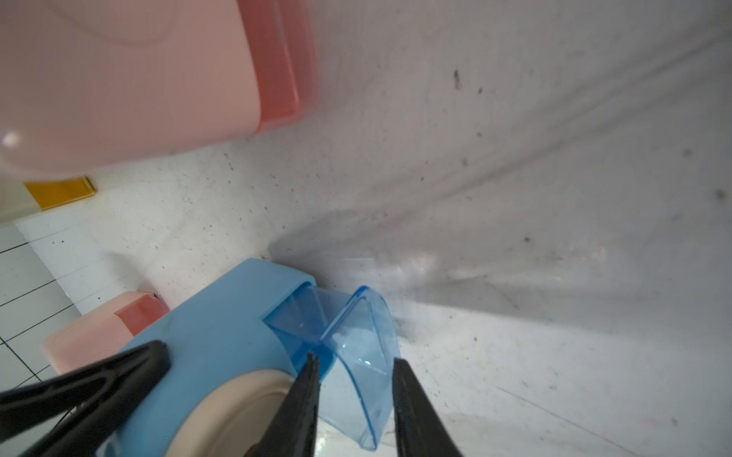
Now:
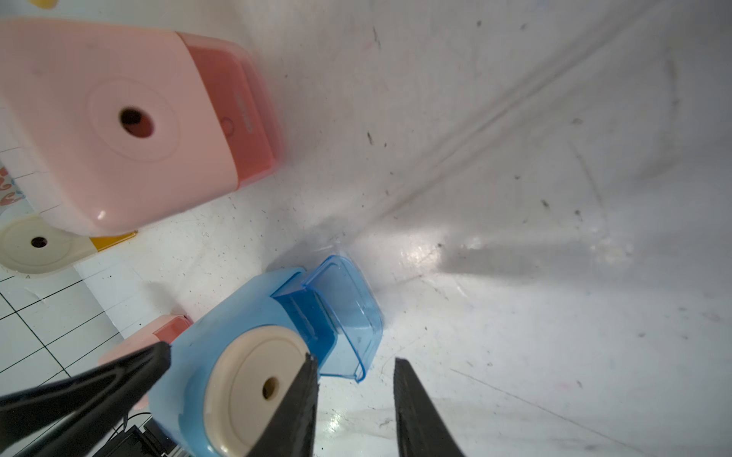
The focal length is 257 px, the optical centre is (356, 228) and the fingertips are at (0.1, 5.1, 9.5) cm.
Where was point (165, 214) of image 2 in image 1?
[146, 153]
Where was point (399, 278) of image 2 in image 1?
[454, 276]
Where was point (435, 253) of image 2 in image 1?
[517, 250]
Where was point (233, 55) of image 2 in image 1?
out of view
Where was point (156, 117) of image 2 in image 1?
out of view
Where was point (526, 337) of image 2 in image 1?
[618, 363]
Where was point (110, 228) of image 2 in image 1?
[38, 168]
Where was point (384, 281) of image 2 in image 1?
[430, 278]
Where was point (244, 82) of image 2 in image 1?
out of view
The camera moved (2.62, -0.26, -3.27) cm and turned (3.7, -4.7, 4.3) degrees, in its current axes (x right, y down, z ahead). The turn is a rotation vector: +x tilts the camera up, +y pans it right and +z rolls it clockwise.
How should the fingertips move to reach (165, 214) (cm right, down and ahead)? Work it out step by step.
Same point in image 1: (146, 153)
Lens distortion: small, but non-square pixels can throw off triangulation
Depth by eye ~ 8.9 cm
Right of the camera = (x - centre x) * depth / focal length = (165 - 356) * 8.9 / 257 = -6.6 cm
Down from the camera = (y - centre y) * depth / focal length = (214 - 228) * 8.9 / 257 = -0.5 cm
Offset = (right, down, depth) - fingertips = (-6.6, -0.5, 8.9) - (0.1, 5.1, 9.5) = (-6.7, -5.6, -0.6) cm
Would closing now pinch that exact spot? no
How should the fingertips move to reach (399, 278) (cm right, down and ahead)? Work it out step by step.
Same point in image 1: (454, 276)
Lens distortion: small
Without the rotation = (454, 276) rotated by (-3.7, 4.7, -4.3) degrees = (485, 287)
Disparity in x = 485 - 399 = 86 px
Pixels from centre = 485 - 356 = 129 px
Depth = (focal length * move right - pixels from centre * move ahead) / disparity = (257 * 2.62 - 129 * (-3.27)) / 86 = (673.34 - (-421.83)) / 86 = 1095.17 / 86 = 12.7 cm
Right of the camera ~ 2.1 cm
Down from the camera ~ 2.3 cm
Offset = (right, down, depth) - fingertips = (2.1, 2.3, 12.7) - (0.1, 5.1, 9.5) = (2.0, -2.8, 3.2) cm
Would closing now pinch that exact spot? no
